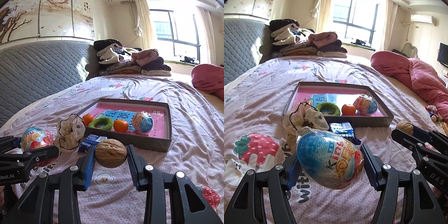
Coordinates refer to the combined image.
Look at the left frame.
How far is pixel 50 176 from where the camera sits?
0.210ft

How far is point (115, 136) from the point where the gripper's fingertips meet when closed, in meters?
0.12

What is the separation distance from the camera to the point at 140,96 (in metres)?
0.54

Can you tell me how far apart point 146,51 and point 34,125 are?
1338 millimetres

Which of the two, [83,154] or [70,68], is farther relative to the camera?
[70,68]

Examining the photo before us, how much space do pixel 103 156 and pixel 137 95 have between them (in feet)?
1.61

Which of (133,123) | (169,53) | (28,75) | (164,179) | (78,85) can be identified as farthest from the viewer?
(169,53)

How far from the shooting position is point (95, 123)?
12.52 inches

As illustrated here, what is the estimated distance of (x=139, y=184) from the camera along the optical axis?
0.202ft

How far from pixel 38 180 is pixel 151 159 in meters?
0.20

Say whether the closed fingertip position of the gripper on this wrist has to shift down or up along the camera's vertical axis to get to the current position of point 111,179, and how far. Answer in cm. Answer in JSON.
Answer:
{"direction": "down", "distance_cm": 7.3}

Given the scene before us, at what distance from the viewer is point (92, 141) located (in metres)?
0.22

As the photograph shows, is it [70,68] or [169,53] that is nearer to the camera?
[70,68]

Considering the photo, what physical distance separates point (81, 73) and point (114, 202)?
125.6 centimetres

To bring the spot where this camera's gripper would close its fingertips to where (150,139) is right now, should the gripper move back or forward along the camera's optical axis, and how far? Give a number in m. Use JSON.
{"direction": "forward", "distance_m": 0.082}

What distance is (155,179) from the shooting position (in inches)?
2.29

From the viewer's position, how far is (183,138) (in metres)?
0.23

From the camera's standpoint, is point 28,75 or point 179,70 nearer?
point 28,75

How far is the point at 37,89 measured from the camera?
69.5cm

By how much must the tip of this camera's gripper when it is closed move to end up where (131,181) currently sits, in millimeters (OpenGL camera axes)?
(33, -73, -28)

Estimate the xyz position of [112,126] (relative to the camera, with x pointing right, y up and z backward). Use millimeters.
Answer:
(0, -40, -291)

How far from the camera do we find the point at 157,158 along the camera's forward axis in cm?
18.7

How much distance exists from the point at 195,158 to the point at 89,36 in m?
2.12

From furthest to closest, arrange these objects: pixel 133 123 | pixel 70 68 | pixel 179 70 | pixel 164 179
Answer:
pixel 179 70, pixel 70 68, pixel 133 123, pixel 164 179

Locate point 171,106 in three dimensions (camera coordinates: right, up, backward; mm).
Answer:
(259, 29, -407)

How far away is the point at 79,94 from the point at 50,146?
0.57 m

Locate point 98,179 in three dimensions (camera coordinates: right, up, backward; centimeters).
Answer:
(-2.5, -12.1, -16.4)
